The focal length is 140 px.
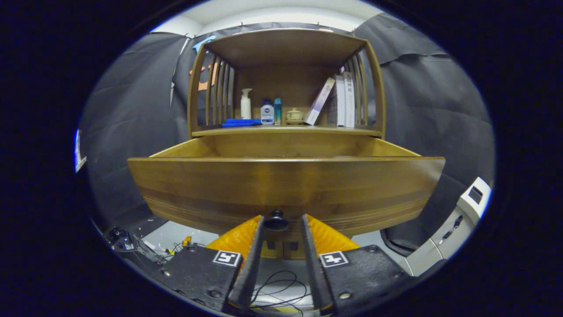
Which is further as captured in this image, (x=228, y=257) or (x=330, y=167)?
(x=330, y=167)

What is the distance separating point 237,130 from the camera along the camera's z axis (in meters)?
0.339

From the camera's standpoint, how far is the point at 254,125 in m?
0.540

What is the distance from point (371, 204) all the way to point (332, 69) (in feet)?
2.479

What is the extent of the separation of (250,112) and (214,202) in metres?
0.544

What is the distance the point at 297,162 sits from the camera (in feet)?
0.433

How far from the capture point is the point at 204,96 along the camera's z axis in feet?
2.848

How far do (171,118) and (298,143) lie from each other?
1.200 metres

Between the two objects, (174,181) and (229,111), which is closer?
(174,181)

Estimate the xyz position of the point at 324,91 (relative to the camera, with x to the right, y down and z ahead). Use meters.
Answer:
(0.146, -0.317, 0.467)

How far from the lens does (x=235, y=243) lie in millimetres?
88

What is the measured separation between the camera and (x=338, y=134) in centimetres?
38.1

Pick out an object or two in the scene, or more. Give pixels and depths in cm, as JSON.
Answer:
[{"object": "white pump bottle", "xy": [246, 104], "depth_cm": 56.4}, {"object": "small lidded jar", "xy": [294, 116], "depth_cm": 58.3}, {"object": "wooden drawer", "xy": [285, 185], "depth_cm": 14.2}, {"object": "folded blue cloth", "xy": [241, 123], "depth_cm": 53.0}, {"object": "blue-capped bottle", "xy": [267, 112], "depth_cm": 61.3}, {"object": "countertop", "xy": [285, 131], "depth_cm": 33.9}]

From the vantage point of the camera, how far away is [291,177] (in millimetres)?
138

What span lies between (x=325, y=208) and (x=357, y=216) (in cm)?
5.2

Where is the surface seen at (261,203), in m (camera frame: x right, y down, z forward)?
(-0.027, 0.049, 0.152)

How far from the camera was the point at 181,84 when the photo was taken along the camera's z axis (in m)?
0.802

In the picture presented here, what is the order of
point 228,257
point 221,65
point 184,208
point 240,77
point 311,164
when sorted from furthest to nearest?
point 240,77
point 221,65
point 184,208
point 311,164
point 228,257
